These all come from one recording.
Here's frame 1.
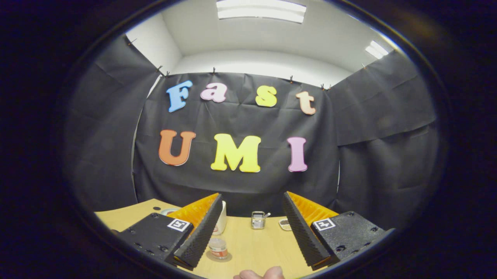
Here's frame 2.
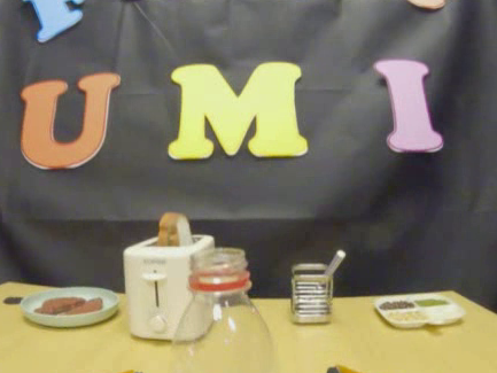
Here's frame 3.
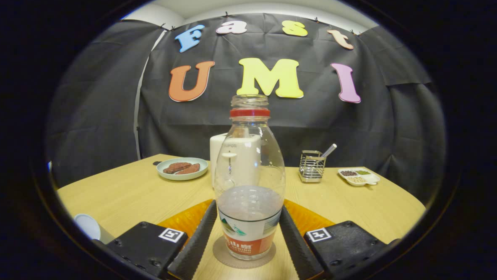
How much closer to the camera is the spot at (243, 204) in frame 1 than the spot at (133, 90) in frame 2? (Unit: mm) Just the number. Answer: 184
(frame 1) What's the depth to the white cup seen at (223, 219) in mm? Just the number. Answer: 522
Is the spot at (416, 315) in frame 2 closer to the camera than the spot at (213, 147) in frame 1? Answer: Yep.
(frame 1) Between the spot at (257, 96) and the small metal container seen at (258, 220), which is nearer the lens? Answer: small metal container seen at (258, 220)
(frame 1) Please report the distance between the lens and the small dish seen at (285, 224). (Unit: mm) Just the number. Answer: 598
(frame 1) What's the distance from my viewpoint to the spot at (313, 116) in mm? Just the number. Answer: 1031
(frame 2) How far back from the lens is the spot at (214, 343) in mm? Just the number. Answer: 158
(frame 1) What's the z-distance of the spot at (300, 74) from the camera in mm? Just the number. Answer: 1334
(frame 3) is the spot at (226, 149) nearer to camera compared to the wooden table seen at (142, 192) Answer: Yep.
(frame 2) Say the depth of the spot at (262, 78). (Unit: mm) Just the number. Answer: 960
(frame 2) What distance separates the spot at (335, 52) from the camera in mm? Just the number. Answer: 966
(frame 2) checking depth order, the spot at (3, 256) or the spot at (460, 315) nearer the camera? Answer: spot at (460, 315)
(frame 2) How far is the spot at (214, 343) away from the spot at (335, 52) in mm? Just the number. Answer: 989
